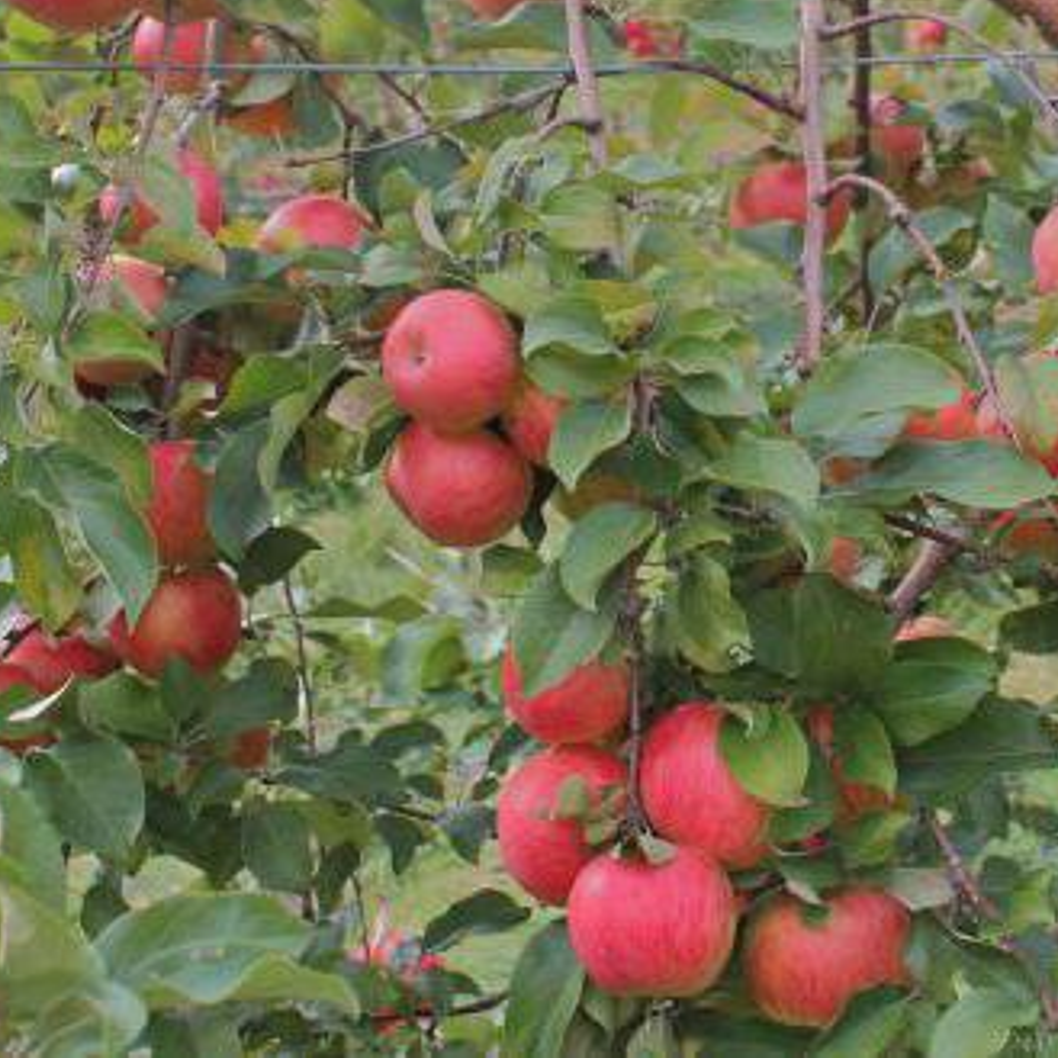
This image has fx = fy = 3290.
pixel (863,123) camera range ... 1.88 m.
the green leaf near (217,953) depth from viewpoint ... 1.15 m.
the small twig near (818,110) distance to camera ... 1.47 m.
